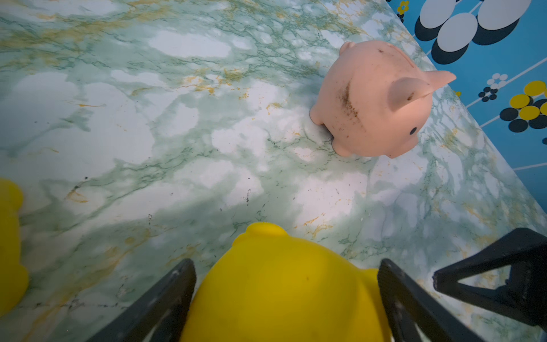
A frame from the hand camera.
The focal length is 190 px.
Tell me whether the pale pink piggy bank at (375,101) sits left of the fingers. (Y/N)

N

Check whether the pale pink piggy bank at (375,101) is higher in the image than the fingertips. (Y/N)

Y

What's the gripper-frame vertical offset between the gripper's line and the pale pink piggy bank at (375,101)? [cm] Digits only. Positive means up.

+5.5

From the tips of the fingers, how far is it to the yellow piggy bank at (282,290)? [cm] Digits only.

2.5

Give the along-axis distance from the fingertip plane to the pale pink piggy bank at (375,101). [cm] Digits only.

11.2

